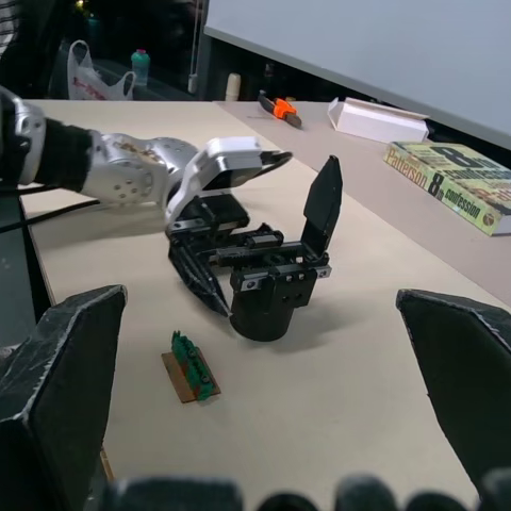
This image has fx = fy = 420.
- Give an estimate of the overall length of the white box seen at column 365, row 119. Tell me briefly.
- Somewhere around 18.9 centimetres.
- How much is the width of the white box seen at column 365, row 119? Tell me briefly.
- Roughly 7.0 centimetres.
- what depth is the white box seen at column 365, row 119 at
Tell me briefly.
- Somewhere near 78.8 centimetres.
